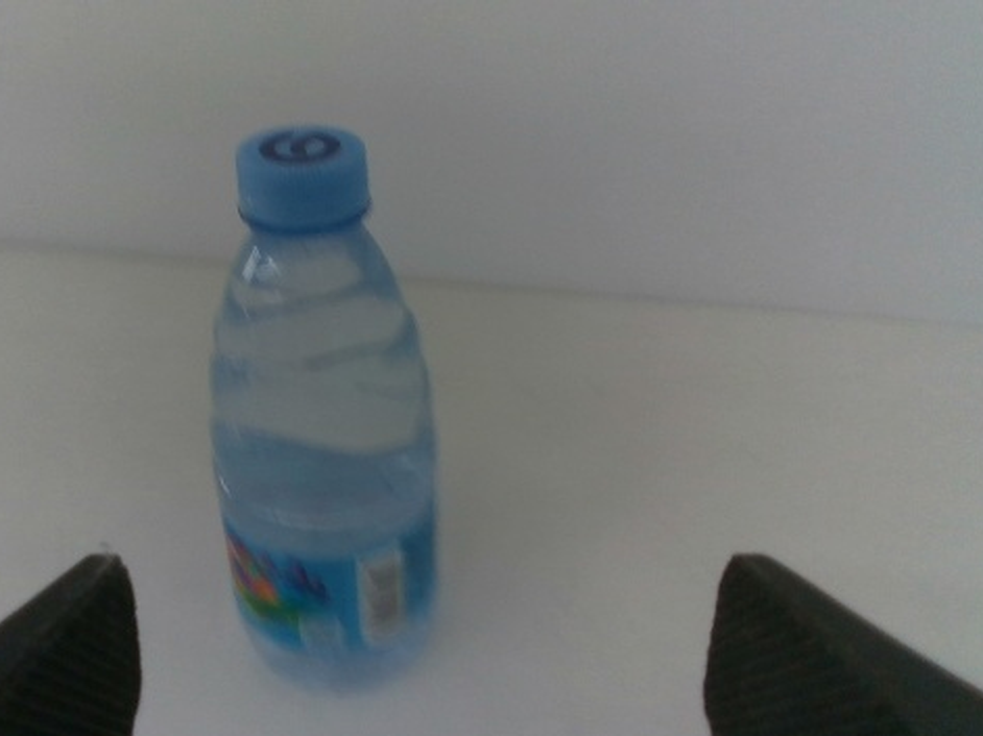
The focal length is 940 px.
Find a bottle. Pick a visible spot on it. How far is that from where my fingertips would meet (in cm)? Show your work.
Where the fingertips would meet: at (426, 625), depth ~ 11.9 cm
Bottle: at (312, 251), depth ~ 22.0 cm
Ahead = object depth - fingertip depth = 22.0 - 11.9 = 10.1 cm
Right of the fingertips ~ -2.1 cm
Down from the fingertips ~ -6.0 cm
Total distance = sqrt(ahead**2 + right**2 + down**2) = sqrt(10.1**2 + (-2.1)**2 + (-6.0)**2) = 11.9 cm
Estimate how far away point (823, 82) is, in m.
0.42
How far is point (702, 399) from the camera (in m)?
0.43
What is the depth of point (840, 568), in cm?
34.1
